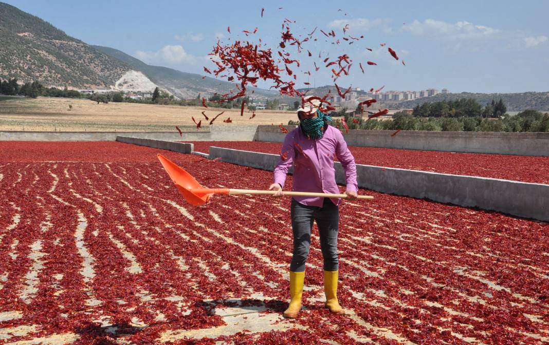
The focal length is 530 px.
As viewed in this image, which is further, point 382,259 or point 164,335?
point 382,259

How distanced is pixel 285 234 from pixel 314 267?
2337 mm

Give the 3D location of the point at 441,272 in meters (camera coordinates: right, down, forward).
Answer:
(2.15, 1.29, 6.82)

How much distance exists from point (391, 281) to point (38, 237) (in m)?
5.98

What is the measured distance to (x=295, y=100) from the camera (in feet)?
23.7

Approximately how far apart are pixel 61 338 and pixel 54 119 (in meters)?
81.2

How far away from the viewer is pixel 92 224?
1022cm

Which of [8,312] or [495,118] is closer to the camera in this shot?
[8,312]

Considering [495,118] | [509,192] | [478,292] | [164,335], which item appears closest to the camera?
[164,335]

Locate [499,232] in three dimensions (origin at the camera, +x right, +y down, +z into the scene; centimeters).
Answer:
(402, 107, 948)

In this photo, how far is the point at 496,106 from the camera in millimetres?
77750

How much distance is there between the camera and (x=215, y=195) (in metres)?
14.2

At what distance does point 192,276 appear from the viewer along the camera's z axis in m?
6.67

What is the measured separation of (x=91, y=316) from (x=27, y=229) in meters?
5.15

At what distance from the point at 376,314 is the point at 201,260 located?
318 centimetres

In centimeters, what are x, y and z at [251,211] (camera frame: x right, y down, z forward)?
(-52, 88, 1188)

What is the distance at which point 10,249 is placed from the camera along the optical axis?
8133 mm

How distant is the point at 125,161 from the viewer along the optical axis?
2630 centimetres

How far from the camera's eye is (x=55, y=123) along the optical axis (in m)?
74.4

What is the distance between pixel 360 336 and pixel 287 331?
0.64m

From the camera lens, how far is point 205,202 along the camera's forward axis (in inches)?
202

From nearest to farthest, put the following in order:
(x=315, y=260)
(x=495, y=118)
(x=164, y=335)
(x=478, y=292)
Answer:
(x=164, y=335)
(x=478, y=292)
(x=315, y=260)
(x=495, y=118)
